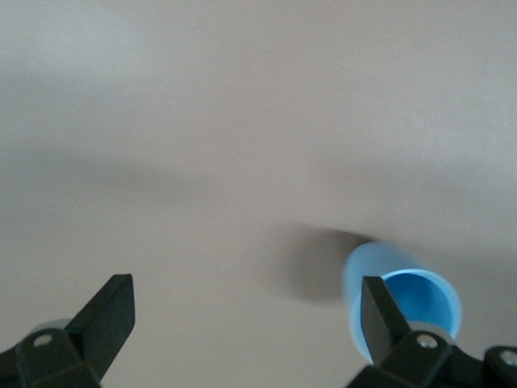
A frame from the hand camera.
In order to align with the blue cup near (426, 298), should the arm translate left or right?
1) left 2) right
2
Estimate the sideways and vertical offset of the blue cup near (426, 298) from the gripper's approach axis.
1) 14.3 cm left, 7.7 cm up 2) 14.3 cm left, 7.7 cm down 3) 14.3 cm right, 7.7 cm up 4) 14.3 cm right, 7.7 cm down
4
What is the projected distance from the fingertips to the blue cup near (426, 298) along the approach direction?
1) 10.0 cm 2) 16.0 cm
2
